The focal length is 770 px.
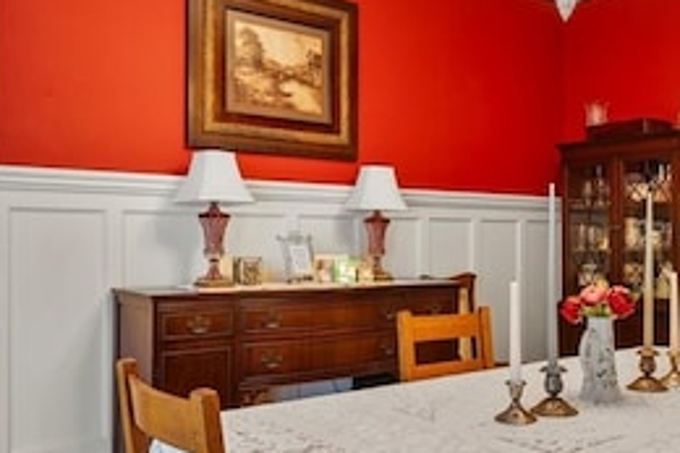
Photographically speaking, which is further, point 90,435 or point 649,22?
point 649,22

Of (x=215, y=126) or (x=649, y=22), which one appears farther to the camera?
(x=649, y=22)

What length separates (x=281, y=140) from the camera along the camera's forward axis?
13.0 feet

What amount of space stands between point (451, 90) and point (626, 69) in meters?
1.18

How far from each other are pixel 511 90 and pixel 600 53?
66 cm

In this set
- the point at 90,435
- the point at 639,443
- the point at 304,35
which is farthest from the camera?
the point at 304,35

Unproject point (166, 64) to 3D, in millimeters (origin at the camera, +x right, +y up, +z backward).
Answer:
(-768, 737, -3652)

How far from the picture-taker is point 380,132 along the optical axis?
438 centimetres

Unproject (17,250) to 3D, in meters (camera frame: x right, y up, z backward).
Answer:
(-1.27, -0.10, -3.27)

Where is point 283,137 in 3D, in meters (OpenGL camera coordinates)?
(-0.26, 0.45, -3.97)

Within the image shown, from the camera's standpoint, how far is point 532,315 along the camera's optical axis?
4.99 metres

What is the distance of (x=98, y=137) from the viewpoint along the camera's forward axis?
3474 millimetres

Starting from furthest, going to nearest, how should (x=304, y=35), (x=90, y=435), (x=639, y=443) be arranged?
(x=304, y=35)
(x=90, y=435)
(x=639, y=443)

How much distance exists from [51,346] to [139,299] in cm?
47

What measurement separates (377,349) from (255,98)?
53.9 inches

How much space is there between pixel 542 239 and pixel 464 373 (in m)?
3.03

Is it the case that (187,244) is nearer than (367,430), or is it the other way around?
(367,430)

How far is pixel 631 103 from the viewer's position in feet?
15.7

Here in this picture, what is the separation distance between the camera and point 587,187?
15.4 ft

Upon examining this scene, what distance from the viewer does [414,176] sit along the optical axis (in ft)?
14.8

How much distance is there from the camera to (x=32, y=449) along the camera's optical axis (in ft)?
10.8

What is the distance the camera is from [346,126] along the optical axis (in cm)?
420

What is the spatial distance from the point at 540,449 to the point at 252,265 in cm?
237
